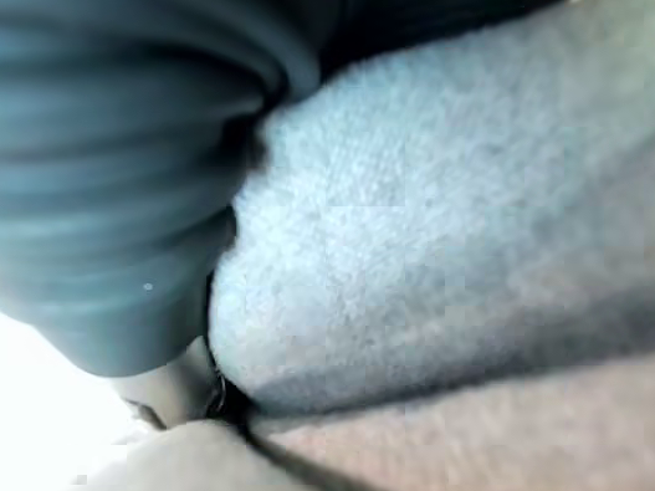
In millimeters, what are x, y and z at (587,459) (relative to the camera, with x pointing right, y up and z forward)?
(24, -20, 34)

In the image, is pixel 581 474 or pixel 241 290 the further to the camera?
pixel 241 290

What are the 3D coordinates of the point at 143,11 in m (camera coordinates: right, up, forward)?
(-0.014, 0.018, 0.030)

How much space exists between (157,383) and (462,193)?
0.06 metres

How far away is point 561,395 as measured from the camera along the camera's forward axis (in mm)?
40

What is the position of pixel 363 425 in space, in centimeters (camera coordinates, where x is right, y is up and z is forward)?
(0.5, -2.7, 5.3)

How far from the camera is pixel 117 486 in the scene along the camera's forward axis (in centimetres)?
6.0

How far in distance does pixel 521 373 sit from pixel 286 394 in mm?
37

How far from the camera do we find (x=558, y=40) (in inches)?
1.71

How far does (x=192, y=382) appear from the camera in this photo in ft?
0.23

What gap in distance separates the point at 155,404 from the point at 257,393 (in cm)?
2.4

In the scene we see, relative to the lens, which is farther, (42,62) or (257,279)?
(257,279)

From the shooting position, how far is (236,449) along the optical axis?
6.0 cm

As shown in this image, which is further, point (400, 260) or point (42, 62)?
point (400, 260)

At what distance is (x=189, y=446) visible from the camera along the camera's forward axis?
0.06m

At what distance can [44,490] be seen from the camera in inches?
2.78

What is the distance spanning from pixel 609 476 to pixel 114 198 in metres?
0.05

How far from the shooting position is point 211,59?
0.125 ft

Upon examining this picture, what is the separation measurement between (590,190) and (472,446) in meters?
0.03

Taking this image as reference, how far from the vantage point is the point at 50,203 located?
0.04m
